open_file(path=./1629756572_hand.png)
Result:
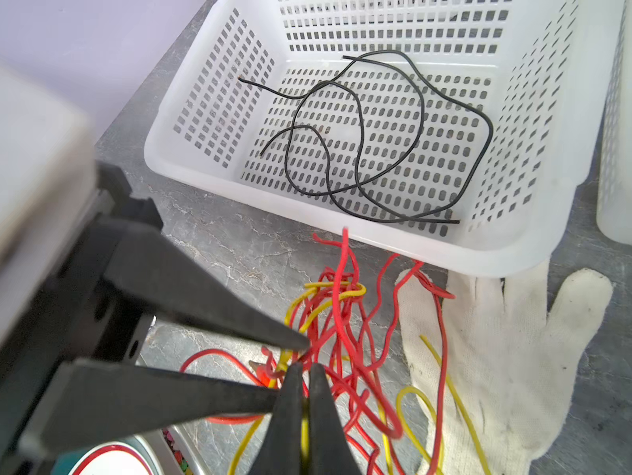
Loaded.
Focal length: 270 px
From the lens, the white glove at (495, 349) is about 21cm away.
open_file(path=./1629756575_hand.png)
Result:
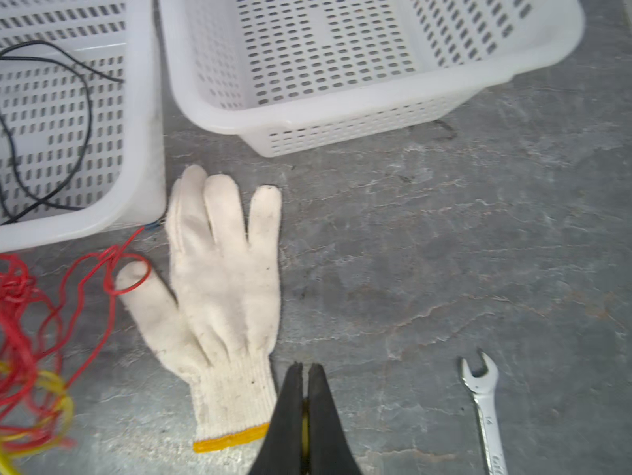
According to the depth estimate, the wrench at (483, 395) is 22cm from the camera.
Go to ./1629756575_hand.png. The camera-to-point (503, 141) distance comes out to 27cm.
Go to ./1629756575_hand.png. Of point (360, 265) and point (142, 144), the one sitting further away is point (360, 265).
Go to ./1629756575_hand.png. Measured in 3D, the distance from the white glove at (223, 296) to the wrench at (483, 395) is 22cm.
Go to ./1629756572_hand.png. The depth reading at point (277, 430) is 7cm.
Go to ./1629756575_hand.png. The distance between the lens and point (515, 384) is 22cm.
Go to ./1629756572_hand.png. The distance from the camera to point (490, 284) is 22cm.
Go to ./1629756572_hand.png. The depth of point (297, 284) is 29cm.
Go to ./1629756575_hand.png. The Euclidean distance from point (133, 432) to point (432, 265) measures 27cm.
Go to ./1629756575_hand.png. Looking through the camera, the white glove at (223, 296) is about 21cm away.
